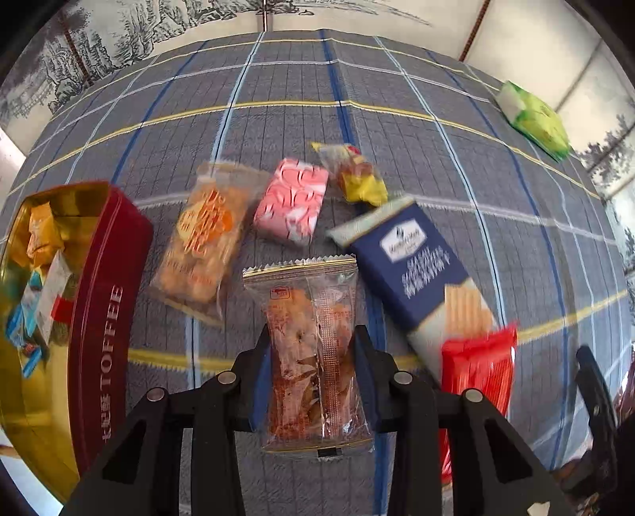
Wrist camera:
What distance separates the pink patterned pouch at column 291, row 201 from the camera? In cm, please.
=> 12.5
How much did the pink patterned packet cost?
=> Can't tell from the photo
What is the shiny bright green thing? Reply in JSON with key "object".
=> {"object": "plastic packet"}
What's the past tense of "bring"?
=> Brought
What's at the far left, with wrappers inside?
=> A red box with a gold interior
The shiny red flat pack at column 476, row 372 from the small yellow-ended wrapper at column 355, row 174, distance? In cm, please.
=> 13.1
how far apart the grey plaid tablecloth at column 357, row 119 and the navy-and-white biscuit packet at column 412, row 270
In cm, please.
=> 14.7
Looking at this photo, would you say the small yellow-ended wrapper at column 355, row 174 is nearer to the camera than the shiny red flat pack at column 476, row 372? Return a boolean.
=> false
